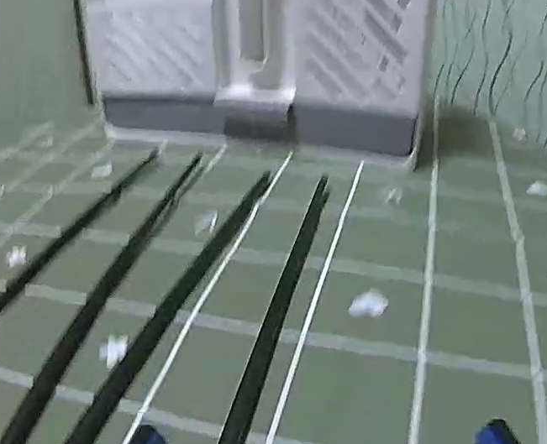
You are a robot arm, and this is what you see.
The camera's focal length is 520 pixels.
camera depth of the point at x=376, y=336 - 203 millimeters
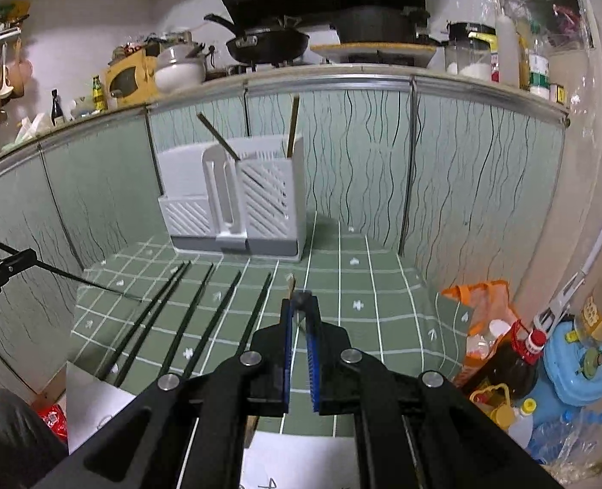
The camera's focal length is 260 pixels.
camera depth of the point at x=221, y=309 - 329 millimeters
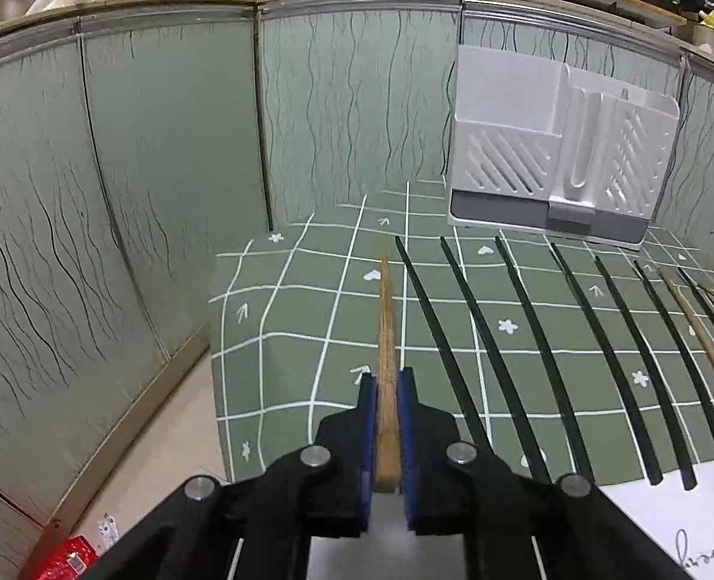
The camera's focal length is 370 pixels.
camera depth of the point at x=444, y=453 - 73 millimeters
